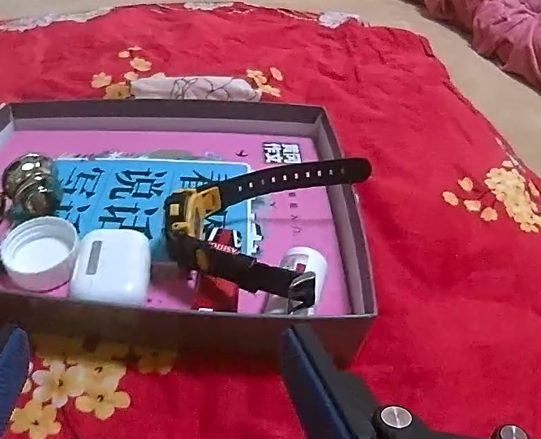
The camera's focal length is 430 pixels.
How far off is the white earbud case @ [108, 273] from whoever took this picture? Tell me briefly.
About 22 centimetres.

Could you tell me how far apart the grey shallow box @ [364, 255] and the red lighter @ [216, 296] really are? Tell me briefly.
approx 9 centimetres

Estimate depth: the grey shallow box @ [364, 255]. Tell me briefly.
It's 24 centimetres away.

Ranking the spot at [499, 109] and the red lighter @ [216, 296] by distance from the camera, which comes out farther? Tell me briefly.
It would be the spot at [499, 109].

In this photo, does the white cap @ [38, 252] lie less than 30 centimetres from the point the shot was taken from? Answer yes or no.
yes

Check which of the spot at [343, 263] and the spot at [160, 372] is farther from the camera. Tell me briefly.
The farther one is the spot at [343, 263].

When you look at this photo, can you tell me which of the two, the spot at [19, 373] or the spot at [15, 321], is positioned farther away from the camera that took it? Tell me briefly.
My answer is the spot at [15, 321].

